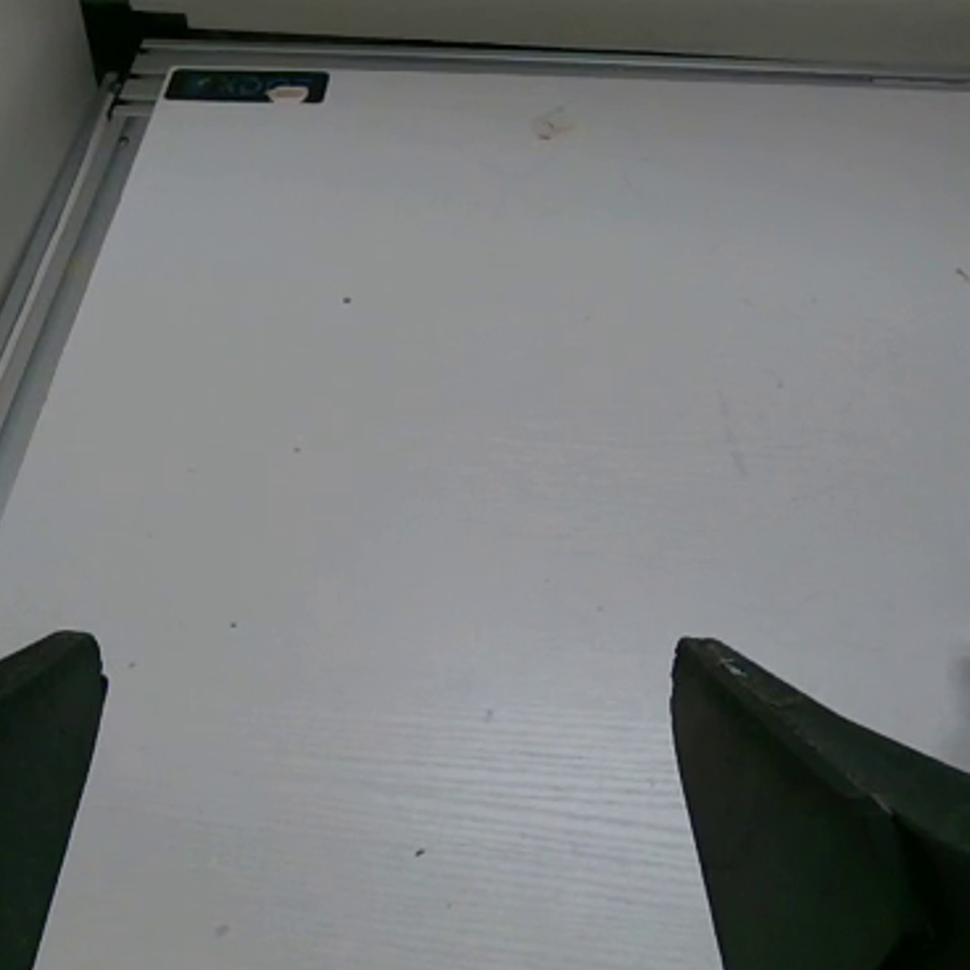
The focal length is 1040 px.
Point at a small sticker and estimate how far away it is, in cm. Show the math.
Pixel: (246, 88)
Edges: (167, 85), (325, 85)
Size in pixels = 325 − 167 = 158 px
True size ≈ 10.9 cm
Depth = focal length × true size / size in pixels = 1040 × 10.9 / 158 = 71.7 cm
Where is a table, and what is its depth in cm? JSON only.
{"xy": [649, 430], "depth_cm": 53.6}
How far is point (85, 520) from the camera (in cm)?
52.2
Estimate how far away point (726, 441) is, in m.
0.531
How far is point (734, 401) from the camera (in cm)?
54.3
